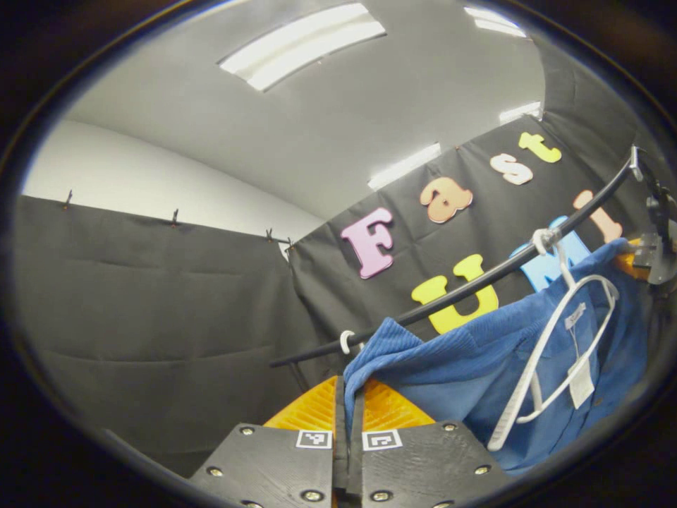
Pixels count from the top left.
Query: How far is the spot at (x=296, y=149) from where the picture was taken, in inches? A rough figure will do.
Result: 85 inches
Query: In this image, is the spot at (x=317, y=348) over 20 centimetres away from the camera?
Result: yes
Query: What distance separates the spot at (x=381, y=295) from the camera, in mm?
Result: 1052 millimetres
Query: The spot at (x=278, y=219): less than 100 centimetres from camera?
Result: no
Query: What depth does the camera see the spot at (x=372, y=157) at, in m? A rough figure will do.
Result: 2.49 metres
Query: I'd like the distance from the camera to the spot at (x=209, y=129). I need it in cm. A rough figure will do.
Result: 158 centimetres
